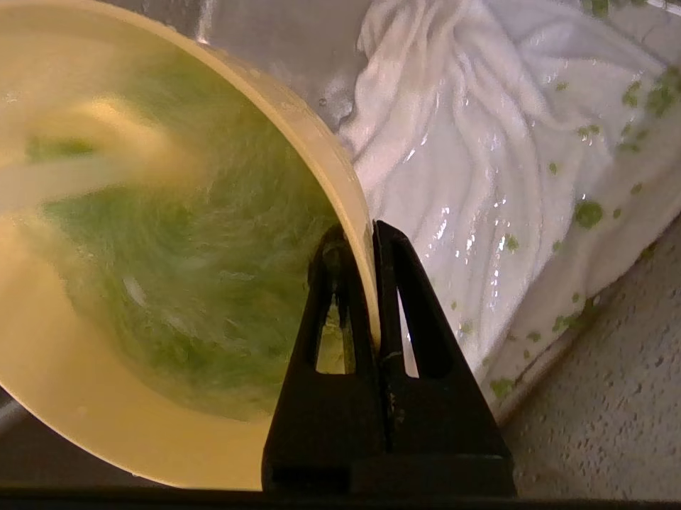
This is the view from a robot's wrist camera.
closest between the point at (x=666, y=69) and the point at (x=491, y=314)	The point at (x=666, y=69).
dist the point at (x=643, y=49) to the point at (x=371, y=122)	17 centimetres.
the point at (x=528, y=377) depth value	37 centimetres.
